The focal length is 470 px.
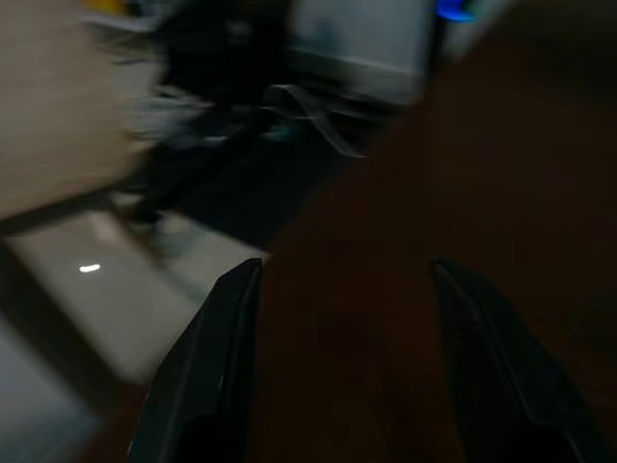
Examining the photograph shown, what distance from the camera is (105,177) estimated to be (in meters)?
0.225

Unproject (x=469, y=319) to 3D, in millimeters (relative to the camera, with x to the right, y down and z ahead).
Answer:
(29, 16, 84)

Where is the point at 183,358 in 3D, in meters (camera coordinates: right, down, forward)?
(-0.020, 0.020, 0.075)

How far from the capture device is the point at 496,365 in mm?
77

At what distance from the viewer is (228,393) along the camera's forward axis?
0.070 metres

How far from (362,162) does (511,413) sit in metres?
0.165

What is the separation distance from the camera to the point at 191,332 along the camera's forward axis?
0.266ft

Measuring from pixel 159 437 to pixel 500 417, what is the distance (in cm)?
5.0

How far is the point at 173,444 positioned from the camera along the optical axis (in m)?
0.063

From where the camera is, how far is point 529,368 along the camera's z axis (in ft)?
0.240

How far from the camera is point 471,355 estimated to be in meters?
0.082

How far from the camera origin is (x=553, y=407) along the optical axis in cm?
6.8

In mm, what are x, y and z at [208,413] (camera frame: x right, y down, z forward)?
(-14, 25, 66)

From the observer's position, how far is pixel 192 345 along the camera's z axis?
0.077 m

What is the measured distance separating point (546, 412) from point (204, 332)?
0.173 ft
